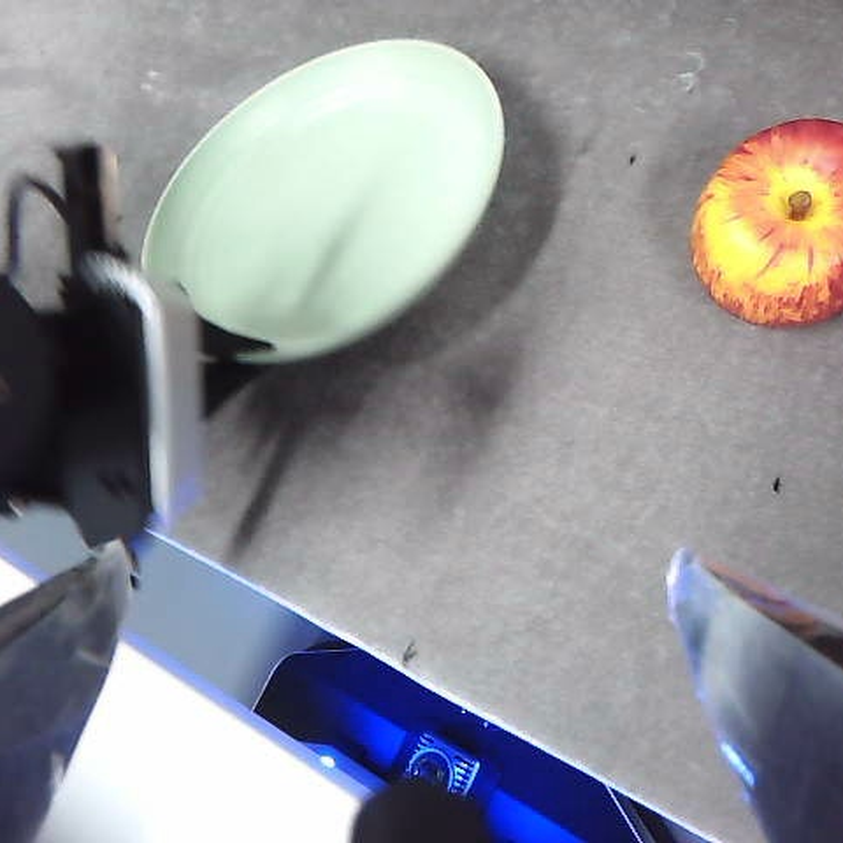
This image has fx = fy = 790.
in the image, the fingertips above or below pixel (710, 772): Above.
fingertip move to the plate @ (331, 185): 39 mm left, then 36 mm up, then 327 mm forward.
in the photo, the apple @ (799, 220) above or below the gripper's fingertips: Above.
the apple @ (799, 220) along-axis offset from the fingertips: 166 mm.
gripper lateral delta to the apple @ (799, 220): 137 mm right.
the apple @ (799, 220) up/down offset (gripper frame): 37 mm up.
